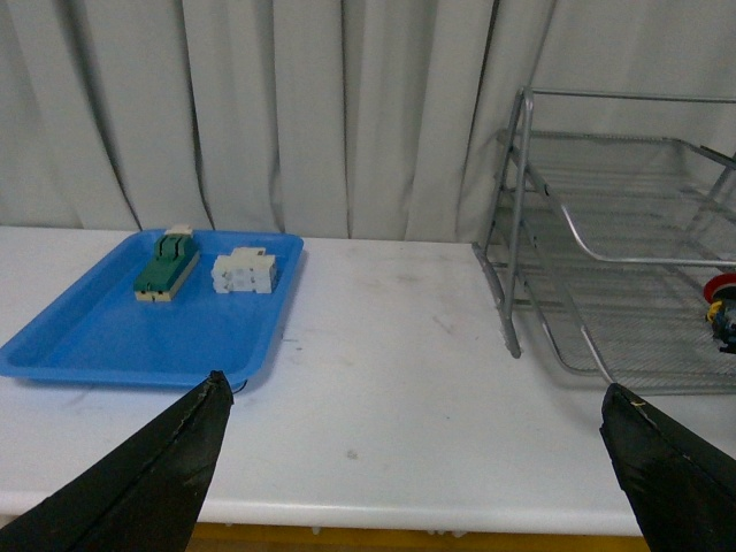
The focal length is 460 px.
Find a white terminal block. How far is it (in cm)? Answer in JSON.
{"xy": [244, 273], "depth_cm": 59.5}
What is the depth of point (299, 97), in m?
0.616
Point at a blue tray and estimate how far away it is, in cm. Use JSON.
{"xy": [105, 334], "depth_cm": 52.8}
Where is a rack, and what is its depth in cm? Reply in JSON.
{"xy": [514, 230], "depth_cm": 52.5}
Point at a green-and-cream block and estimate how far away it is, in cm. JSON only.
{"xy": [167, 265], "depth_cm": 60.5}
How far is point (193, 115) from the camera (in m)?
0.650
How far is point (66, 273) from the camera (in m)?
0.643
